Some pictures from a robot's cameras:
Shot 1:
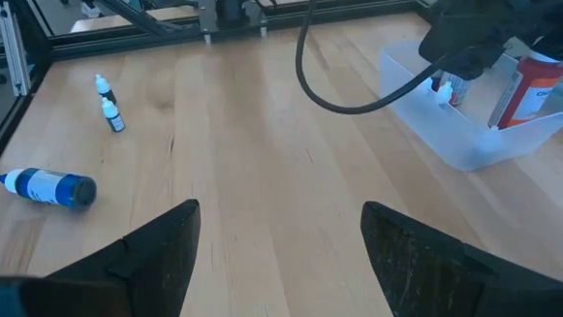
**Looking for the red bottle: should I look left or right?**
Right.

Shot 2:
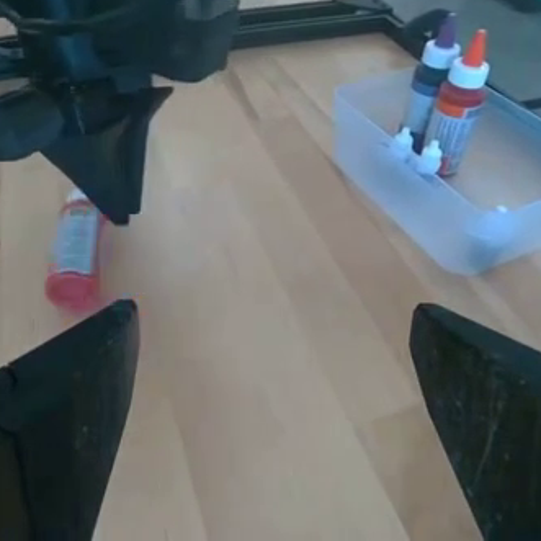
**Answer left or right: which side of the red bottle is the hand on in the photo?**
Right.

